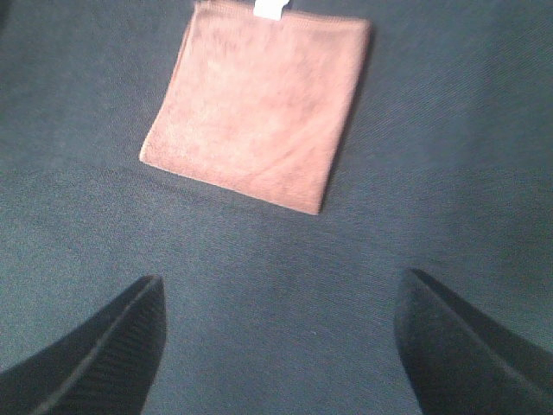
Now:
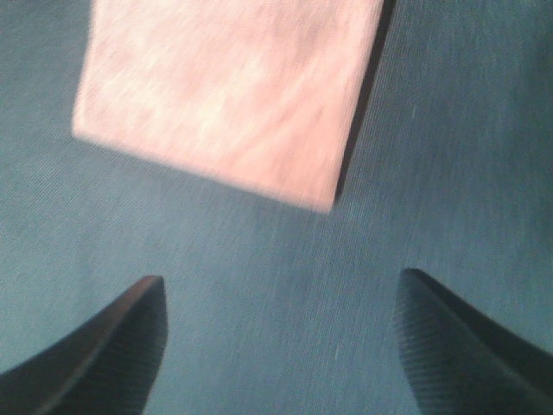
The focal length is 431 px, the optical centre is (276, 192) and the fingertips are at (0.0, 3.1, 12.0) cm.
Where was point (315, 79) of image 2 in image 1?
[311, 131]
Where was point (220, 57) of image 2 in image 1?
[252, 116]
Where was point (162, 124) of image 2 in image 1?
[205, 154]
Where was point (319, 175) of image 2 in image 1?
[310, 189]
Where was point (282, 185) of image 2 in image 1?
[285, 195]
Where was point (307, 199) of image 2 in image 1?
[301, 205]
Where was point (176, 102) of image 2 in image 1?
[218, 141]
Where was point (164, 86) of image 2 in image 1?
[211, 130]
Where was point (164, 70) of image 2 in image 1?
[213, 121]
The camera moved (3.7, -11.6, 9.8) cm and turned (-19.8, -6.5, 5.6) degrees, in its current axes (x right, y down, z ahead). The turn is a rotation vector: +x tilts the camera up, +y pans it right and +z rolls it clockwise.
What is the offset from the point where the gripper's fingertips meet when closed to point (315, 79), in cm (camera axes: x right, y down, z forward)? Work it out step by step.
Same point in image 1: (311, 131)
Lens distortion: small
With the camera's turn undone = (311, 131) rotated by (19.8, 6.5, -5.6) degrees = (354, -45)
Parallax in y = -45 - 79 = -124 px
Pixels from centre = -45 - 192 = -237 px
Depth = (focal length * move down - pixels from centre * move ahead) / parallax = (431 * (-11.6) - (-237) * 9.8) / (-124) = (-4999.6 - (-2322.6)) / (-124) = -2677 / (-124) = 21.6 cm
Right of the camera = (x - centre x) * depth / focal length = (315 - 276) * 21.6 / 431 = 2.0 cm
Down from the camera = (y - centre y) * depth / focal length = (79 - 192) * 21.6 / 431 = -5.7 cm
Offset = (right, down, depth) - fingertips = (2.0, -5.7, 21.6) - (0.0, 3.1, 12.0) = (2.0, -8.8, 9.6) cm
Between the fingers? no
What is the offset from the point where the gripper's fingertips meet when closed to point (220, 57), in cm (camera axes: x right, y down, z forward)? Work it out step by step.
Same point in image 1: (252, 116)
Lens distortion: small
With the camera's turn undone = (252, 116) rotated by (19.8, 6.5, -5.6) degrees = (285, -54)
Parallax in y = -54 - 57 = -111 px
Pixels from centre = -54 - 192 = -246 px
Depth = (focal length * move down - pixels from centre * move ahead) / parallax = (431 * (-11.6) - (-246) * 9.8) / (-111) = (-4999.6 - (-2410.8)) / (-111) = -2588.8 / (-111) = 23.3 cm
Right of the camera = (x - centre x) * depth / focal length = (220 - 276) * 23.3 / 431 = -3.0 cm
Down from the camera = (y - centre y) * depth / focal length = (57 - 192) * 23.3 / 431 = -7.3 cm
Offset = (right, down, depth) - fingertips = (-3.0, -7.3, 23.3) - (0.0, 3.1, 12.0) = (-3.0, -10.4, 11.3) cm
Between the fingers? no
